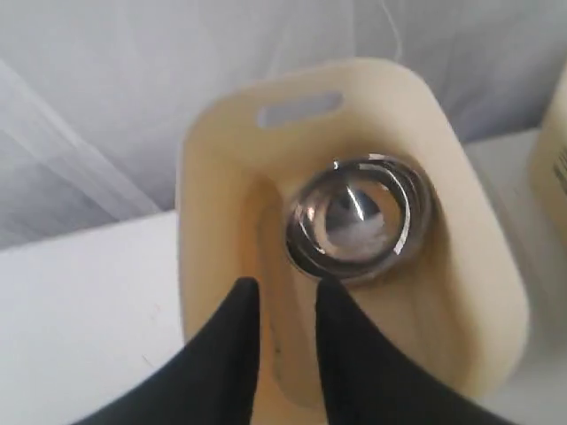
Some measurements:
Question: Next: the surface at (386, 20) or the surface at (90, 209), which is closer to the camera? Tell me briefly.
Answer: Closer: the surface at (386, 20)

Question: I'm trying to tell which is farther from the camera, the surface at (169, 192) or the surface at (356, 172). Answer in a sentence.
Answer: The surface at (169, 192) is further.

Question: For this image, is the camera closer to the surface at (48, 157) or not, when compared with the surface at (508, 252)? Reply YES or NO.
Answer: NO

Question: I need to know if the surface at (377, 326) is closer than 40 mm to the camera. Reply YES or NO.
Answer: NO

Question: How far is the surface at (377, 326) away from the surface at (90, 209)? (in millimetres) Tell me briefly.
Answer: Roughly 539 mm.

